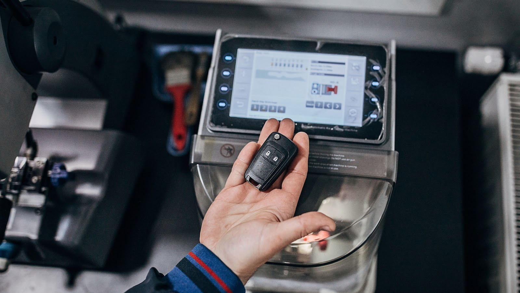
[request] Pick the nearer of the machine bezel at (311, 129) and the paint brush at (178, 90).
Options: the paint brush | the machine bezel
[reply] the machine bezel
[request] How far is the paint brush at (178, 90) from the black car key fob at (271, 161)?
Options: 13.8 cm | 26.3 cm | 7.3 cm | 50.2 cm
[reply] 26.3 cm
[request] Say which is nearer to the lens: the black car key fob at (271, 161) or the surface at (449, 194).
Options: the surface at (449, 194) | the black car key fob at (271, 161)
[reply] the black car key fob at (271, 161)
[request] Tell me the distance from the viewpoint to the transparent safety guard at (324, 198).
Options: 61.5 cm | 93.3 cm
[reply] 61.5 cm
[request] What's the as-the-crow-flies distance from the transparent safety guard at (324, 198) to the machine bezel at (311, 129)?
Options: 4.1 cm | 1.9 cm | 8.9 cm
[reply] 8.9 cm
